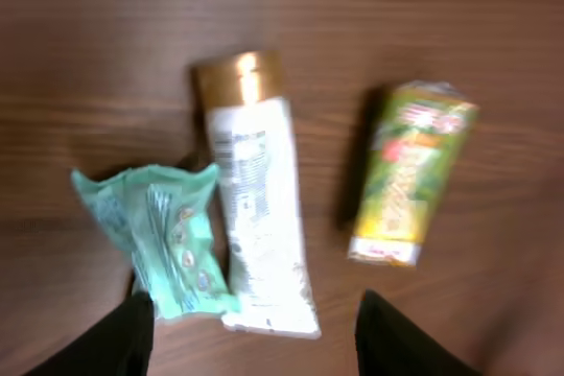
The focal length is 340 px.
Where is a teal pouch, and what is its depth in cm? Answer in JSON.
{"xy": [163, 239], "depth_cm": 17.8}
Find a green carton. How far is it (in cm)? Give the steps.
Position in the image: (406, 171)
Edge pixels: (368, 261), (440, 83)
Size in the image = sqrt((440 - 368)**2 + (261 - 83)**2) = 192 px
Actual size ~ 13.9 cm
Distance = focal length * actual size / size in the image = 340 * 13.9 / 192 = 24.6 cm
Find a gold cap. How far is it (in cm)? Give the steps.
Position in the image: (242, 80)
Edge pixels: (199, 88), (280, 71)
Size in the image = sqrt((280 - 199)**2 + (88 - 71)**2) = 83 px
Actual size ~ 4.7 cm
Distance = focal length * actual size / size in the image = 340 * 4.7 / 83 = 19.3 cm
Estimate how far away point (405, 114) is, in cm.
22.9
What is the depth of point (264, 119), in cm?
18.8
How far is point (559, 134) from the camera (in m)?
0.350
